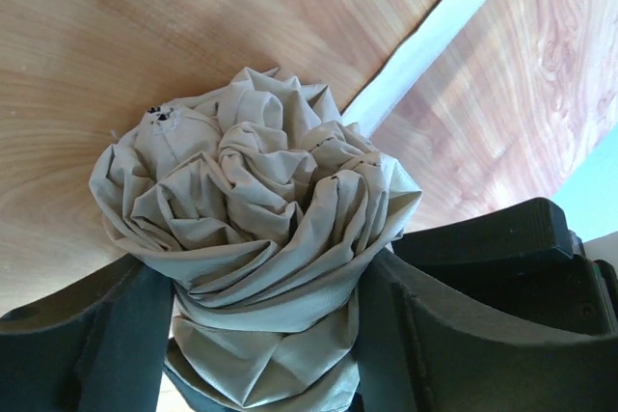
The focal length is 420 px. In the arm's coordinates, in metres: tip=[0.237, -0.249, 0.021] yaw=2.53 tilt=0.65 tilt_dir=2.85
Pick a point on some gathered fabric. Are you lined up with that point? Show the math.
Gathered fabric: pixel (254, 199)
Where the gripper would land if lowered vertically: (262, 233)
Gap right in the picture ≈ -0.019 m
Gap up in the picture ≈ 0.044 m
Picture right, in the arm's axes = (cos(yaw), sin(yaw)) = (cos(2.53), sin(2.53)) = (-0.819, 0.574)
Picture up, in the arm's axes = (-sin(yaw), cos(yaw)) = (-0.574, -0.819)
Move = gap right · picture right + gap up · picture up = -0.019 · (-0.819, 0.574) + 0.044 · (-0.574, -0.819) = (-0.010, -0.047) m
Target = tip + move = (0.237, -0.249) + (-0.010, -0.047) = (0.227, -0.296) m
Distance to move = √((-0.010)² + (-0.047)²) = 0.048 m
Lined up (within 0.02 m)? 0.048 ≥ 0.02, so no
